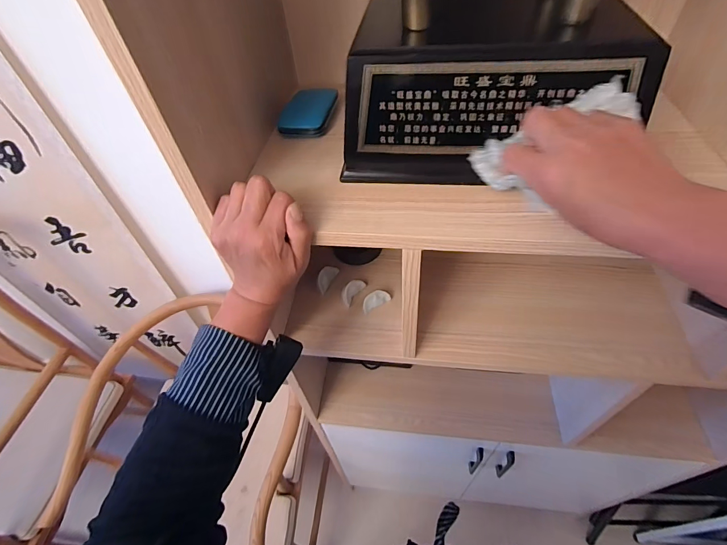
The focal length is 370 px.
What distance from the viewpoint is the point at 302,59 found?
0.54 meters

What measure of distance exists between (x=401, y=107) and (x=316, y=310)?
34.0 cm

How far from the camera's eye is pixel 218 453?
0.35 metres

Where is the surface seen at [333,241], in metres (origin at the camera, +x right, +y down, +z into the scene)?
(-0.029, -0.030, 0.350)

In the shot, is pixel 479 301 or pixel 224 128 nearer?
pixel 224 128

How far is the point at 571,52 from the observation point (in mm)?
306

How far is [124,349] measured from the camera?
0.96 metres

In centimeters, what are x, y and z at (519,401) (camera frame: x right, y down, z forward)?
(31.8, 26.2, 74.5)

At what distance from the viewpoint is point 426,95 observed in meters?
0.33

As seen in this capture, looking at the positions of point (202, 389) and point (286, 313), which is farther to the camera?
point (286, 313)

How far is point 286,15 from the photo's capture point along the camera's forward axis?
0.50m

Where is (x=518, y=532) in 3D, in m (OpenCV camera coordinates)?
(0.542, 0.908, 1.281)

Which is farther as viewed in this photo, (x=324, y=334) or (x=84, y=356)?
(x=84, y=356)

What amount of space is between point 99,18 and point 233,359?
0.28 m

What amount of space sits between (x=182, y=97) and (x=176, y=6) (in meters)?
0.06

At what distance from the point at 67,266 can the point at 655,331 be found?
1327 mm

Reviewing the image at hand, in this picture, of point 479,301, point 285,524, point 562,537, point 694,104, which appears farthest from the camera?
point 562,537

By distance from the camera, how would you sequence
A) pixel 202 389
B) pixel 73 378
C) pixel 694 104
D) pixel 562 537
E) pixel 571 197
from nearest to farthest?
pixel 571 197 < pixel 202 389 < pixel 694 104 < pixel 73 378 < pixel 562 537

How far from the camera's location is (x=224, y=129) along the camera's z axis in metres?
0.36

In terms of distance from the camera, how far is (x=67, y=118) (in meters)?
0.69

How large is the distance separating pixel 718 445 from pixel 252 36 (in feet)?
3.34

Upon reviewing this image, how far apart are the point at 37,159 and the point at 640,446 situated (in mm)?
1327

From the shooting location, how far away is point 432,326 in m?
0.55
